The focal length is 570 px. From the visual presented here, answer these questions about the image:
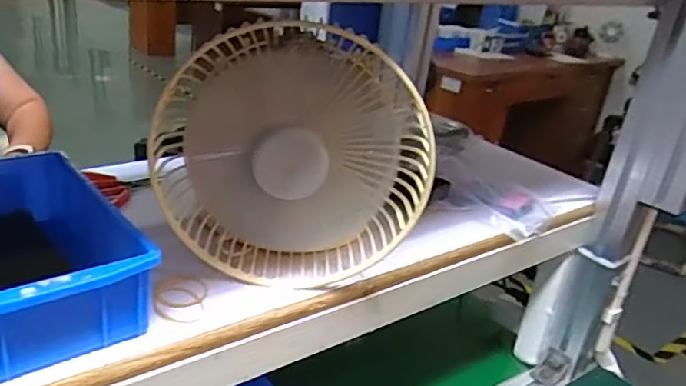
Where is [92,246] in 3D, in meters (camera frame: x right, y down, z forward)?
(-0.186, 0.040, 0.407)

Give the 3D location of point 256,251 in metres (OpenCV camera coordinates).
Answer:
(-0.072, 0.048, 0.465)

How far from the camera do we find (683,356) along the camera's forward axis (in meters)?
2.10

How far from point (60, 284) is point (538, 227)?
1.463 feet

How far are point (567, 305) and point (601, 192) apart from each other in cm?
14.4

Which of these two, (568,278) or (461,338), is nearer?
(568,278)

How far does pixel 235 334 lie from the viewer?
1.278 ft

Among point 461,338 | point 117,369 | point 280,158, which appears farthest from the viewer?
point 461,338

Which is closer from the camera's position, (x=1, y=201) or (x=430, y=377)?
(x=1, y=201)

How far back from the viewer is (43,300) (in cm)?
29.3

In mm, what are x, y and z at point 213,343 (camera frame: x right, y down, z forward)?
(-88, 102, 380)

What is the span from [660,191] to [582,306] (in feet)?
0.55

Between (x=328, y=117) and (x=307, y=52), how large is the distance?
1.91 inches

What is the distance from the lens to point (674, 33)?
598 mm

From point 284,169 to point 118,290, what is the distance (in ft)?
0.47

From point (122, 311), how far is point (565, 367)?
59.1 cm

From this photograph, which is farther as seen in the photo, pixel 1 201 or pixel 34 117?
pixel 34 117

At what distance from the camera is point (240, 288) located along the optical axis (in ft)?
1.41

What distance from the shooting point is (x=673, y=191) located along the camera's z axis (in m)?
0.63

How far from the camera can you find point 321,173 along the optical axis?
411 millimetres

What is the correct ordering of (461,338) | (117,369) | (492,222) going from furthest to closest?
(461,338), (492,222), (117,369)

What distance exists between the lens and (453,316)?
926 millimetres

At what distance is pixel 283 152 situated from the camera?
40.5cm
